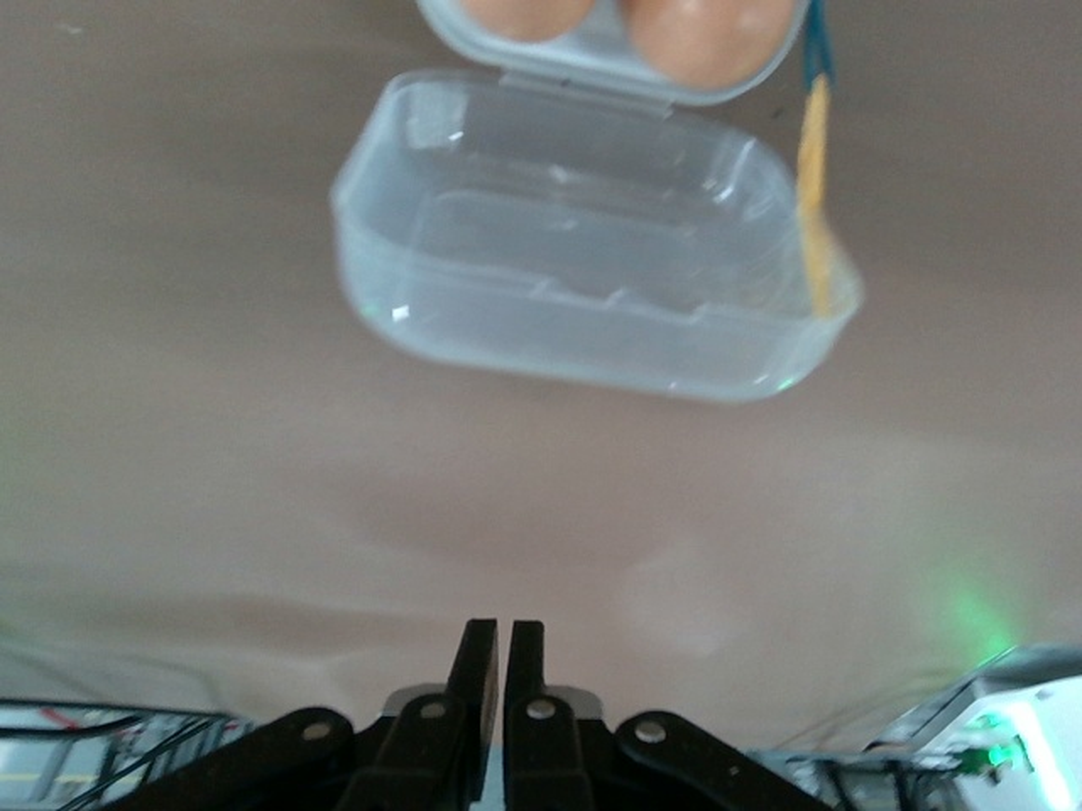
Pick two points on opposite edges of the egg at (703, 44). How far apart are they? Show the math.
Actual span: about 3.8 cm
Edges: (633, 44), (781, 44)
Apparent span = 781 - 633 = 148 px
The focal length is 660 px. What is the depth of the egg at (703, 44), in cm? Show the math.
Depth = focal length * actual span / apparent span = 660 * 3.8 / 148 = 16.9 cm
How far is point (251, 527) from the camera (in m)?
0.398
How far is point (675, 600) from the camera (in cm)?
47.2
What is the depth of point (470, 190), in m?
0.239
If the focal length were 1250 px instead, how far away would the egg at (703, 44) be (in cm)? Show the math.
Depth = focal length * actual span / apparent span = 1250 * 3.8 / 148 = 32.1 cm
